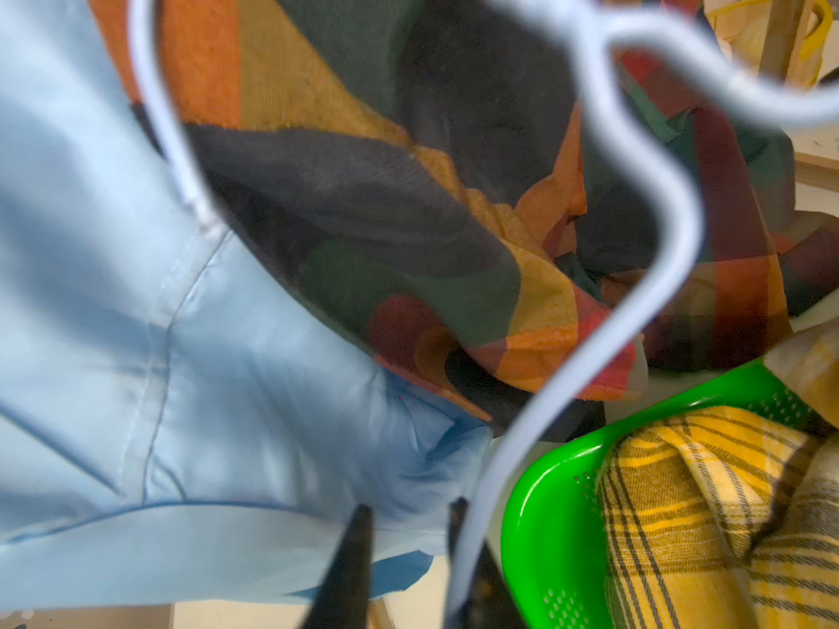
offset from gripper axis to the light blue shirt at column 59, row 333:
Left by 8.4 centimeters, up by 4.4 centimeters
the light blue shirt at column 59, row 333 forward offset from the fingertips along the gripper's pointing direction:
1.4 centimeters
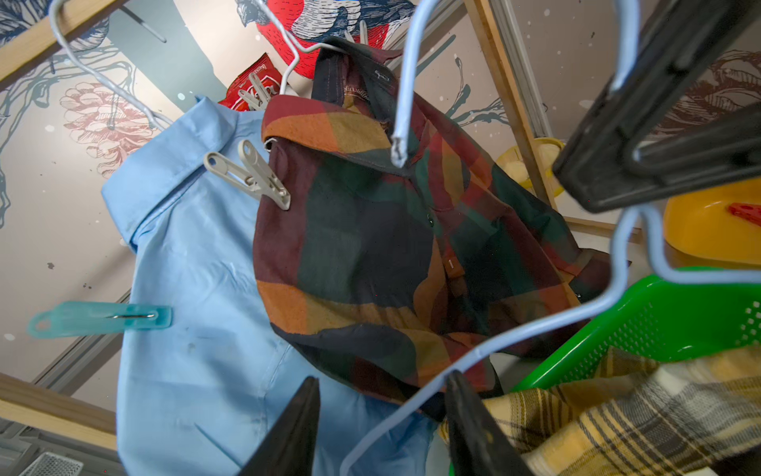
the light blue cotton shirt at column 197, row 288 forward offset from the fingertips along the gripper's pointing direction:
9.0 centimeters
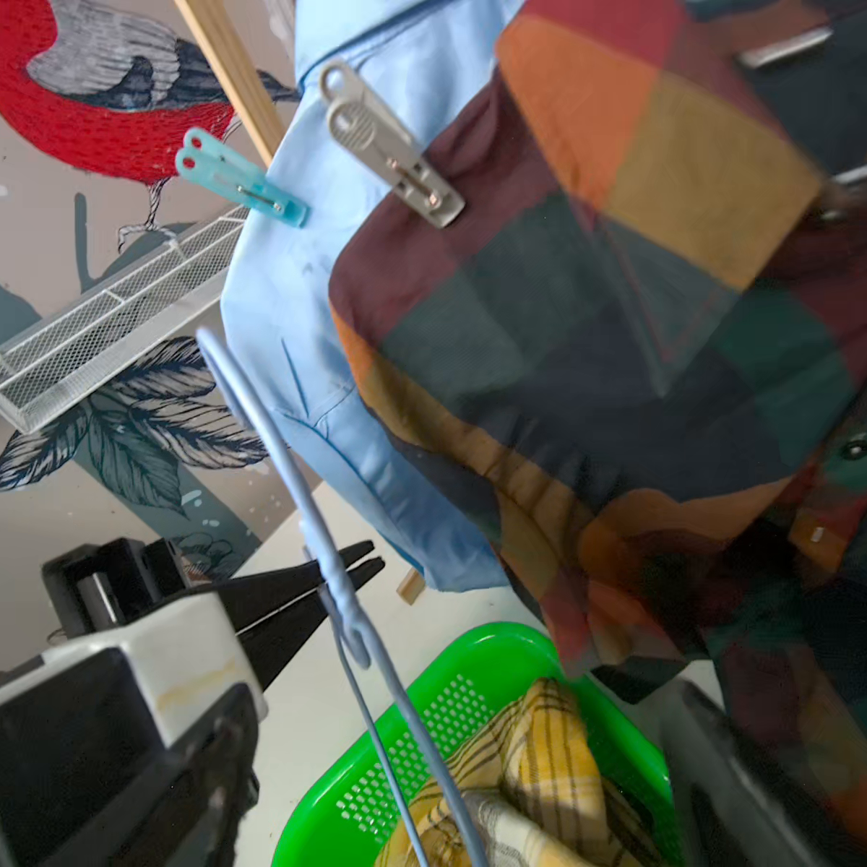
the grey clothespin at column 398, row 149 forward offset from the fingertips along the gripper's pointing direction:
10.5 centimeters
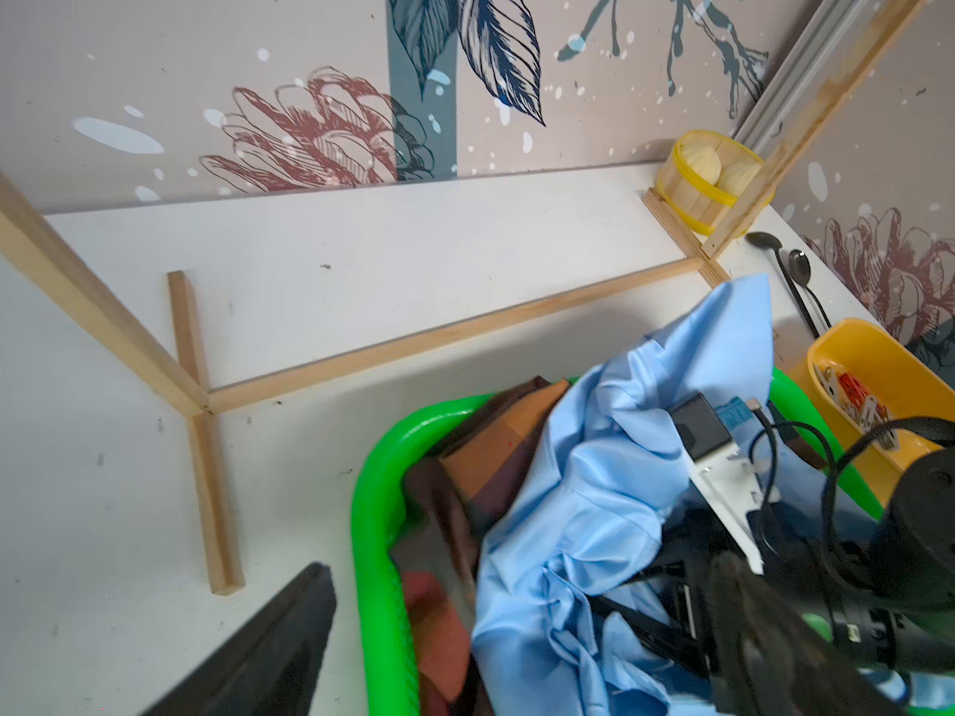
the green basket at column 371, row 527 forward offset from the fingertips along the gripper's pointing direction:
11.5 centimeters
